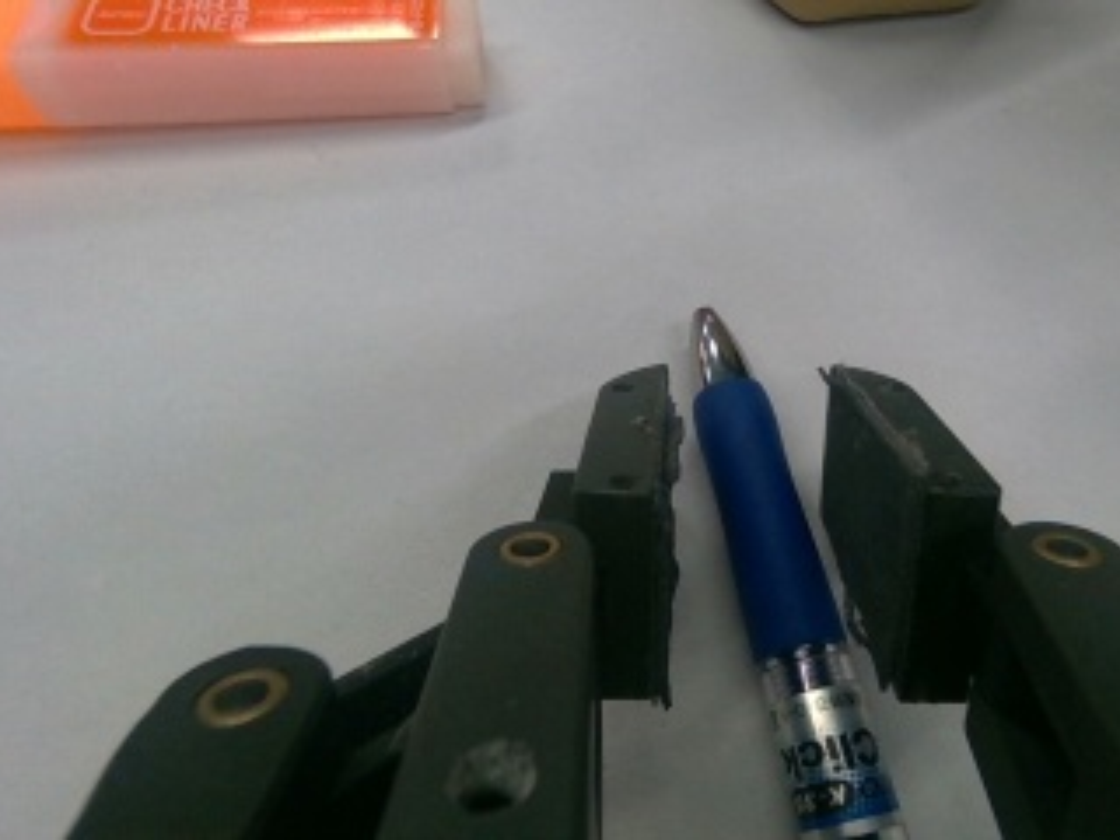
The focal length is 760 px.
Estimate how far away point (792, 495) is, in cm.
10.2
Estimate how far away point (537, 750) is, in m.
0.05
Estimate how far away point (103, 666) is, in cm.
9.6
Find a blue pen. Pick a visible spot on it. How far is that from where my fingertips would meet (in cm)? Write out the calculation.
Where the fingertips would meet: at (739, 433), depth ≈ 11.2 cm
Blue pen: at (827, 757), depth ≈ 8.5 cm
Ahead = object depth - fingertip depth = 8.5 - 11.2 = -2.7 cm
Right of the fingertips ≈ 0.8 cm
Down from the fingertips ≈ 3.6 cm
Total distance = √(ahead² + right² + down²) = √((-2.7)² + 0.8² + 3.6²) = 4.6 cm
